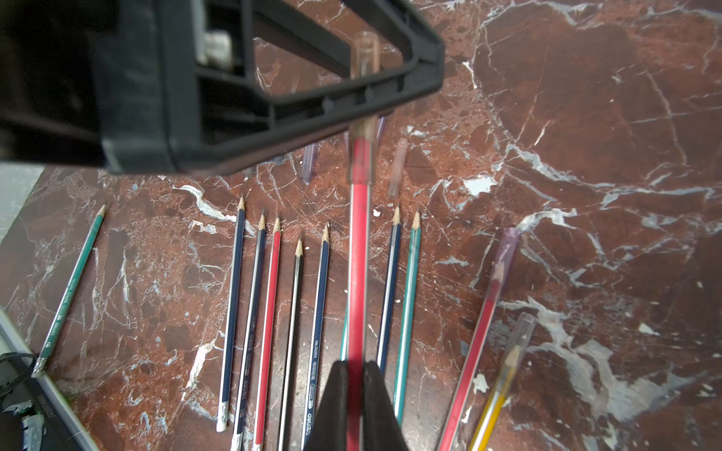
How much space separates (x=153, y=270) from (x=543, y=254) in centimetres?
34.4

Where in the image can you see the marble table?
(586,117)

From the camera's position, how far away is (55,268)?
30.9 centimetres

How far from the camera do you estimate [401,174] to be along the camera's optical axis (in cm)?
20.4

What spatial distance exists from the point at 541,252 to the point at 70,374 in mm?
448

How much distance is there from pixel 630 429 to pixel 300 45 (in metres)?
0.241

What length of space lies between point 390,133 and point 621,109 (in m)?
0.156

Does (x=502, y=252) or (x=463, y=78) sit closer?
(x=502, y=252)

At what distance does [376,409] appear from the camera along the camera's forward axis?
0.069 m

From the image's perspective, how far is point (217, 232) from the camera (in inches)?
9.75

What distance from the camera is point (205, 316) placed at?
23.0cm

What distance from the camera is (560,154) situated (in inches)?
6.91

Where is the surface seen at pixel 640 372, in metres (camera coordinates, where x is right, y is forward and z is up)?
(0.159, 0.140, -0.074)

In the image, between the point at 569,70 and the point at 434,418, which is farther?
the point at 569,70

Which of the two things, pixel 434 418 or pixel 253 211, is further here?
pixel 253 211

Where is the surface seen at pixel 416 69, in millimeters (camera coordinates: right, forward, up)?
(20, 78, 45)

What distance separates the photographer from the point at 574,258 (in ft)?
0.525

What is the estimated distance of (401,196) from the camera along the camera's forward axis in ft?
0.662
